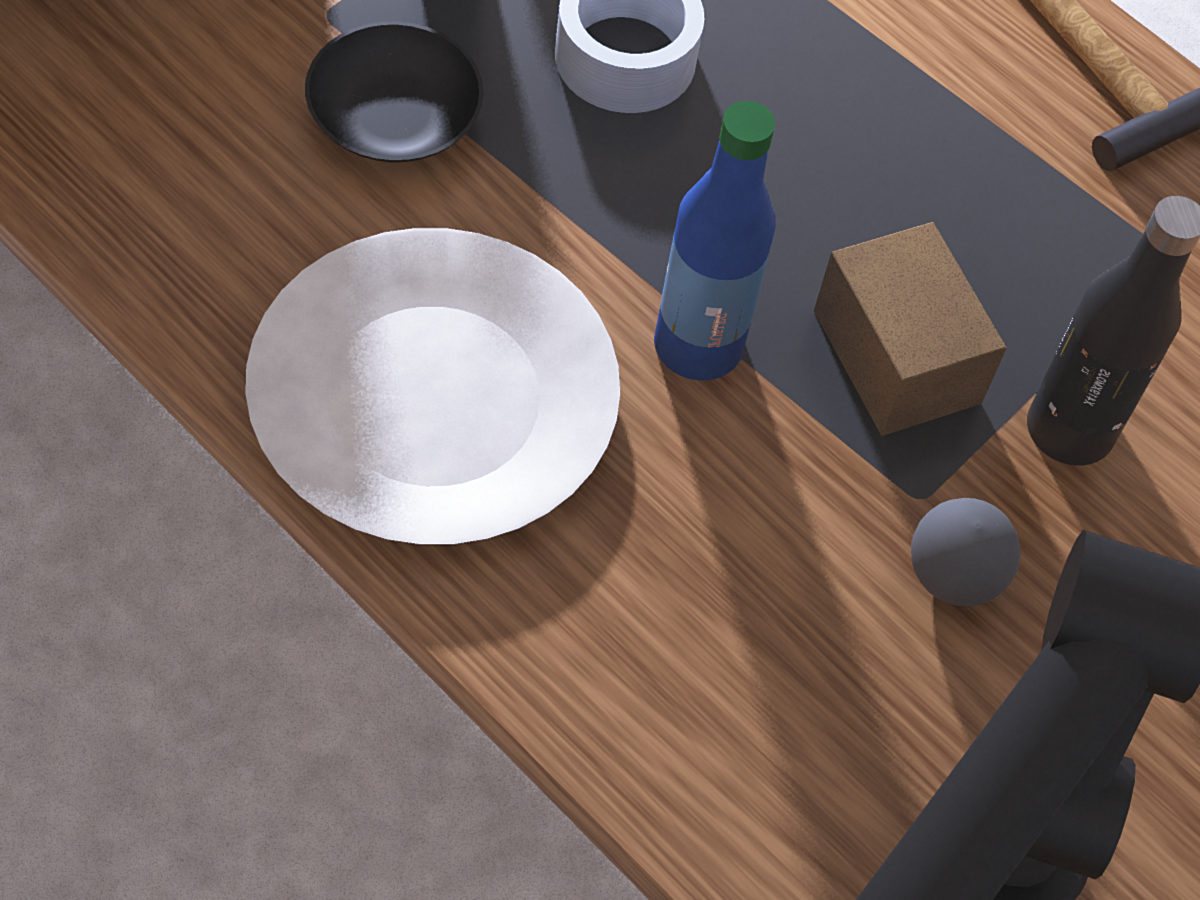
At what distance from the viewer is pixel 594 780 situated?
1.303m

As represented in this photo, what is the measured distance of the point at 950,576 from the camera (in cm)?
133.8

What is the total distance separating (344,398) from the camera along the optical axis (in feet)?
4.648

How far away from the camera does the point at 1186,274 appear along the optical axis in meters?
1.531

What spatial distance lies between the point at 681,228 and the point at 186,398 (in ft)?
1.104

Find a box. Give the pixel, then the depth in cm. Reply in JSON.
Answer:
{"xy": [908, 328], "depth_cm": 140.3}

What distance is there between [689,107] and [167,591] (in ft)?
3.307

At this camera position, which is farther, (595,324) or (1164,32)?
(1164,32)

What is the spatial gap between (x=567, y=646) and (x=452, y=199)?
343mm

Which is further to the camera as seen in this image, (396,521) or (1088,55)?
(1088,55)

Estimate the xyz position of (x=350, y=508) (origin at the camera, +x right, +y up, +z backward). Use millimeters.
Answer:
(-153, -36, -1361)

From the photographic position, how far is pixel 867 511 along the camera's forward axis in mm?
1412

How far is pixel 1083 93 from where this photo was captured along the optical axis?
160.7 centimetres

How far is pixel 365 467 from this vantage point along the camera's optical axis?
4.566ft

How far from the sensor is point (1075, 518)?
4.669ft

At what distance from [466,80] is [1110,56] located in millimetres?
465

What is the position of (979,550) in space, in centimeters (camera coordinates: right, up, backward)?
(22.8, -6.0, -133.2)

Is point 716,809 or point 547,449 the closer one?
point 716,809
